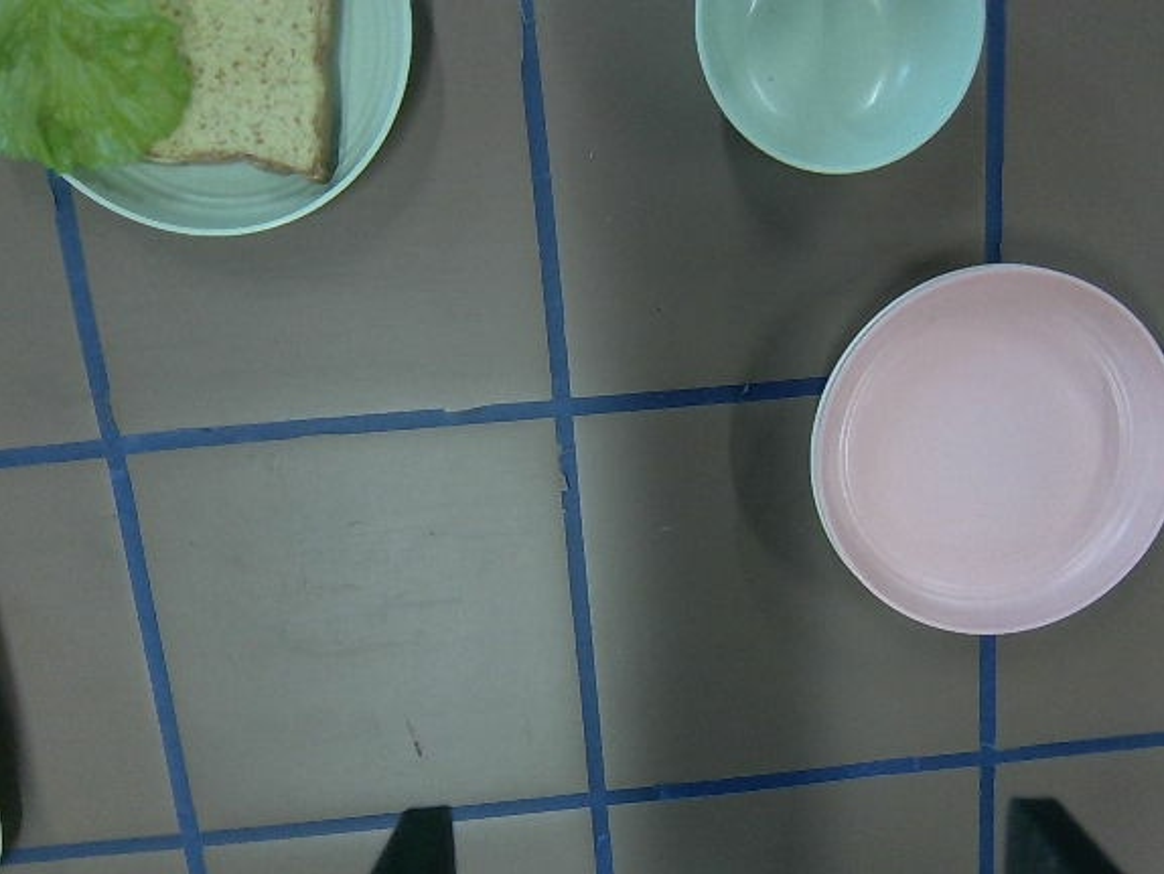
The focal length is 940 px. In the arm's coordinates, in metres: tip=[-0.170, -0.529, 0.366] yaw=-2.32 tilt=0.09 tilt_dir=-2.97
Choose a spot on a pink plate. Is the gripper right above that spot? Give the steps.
Pink plate: at (996, 451)
Where the gripper would land: (630, 482)
Error right in the image: about 0.206 m
Error up in the image: about 0.013 m
Image right, in the arm's axes = (cos(yaw), sin(yaw)) = (cos(-2.32), sin(-2.32)) = (-0.681, -0.732)
Image up, in the arm's axes = (-sin(yaw), cos(yaw)) = (0.732, -0.681)
Move = error right * image right + error up * image up = 0.206 * (-0.681, -0.732) + 0.013 * (0.732, -0.681) = (-0.131, -0.160) m
Target = tip + move = (-0.170, -0.529) + (-0.131, -0.160) = (-0.301, -0.689) m
Length of the move = sqrt((-0.131)^2 + (-0.160)^2) = 0.207 m
Lined up (within 0.02 m)? 0.207 >= 0.02, so no
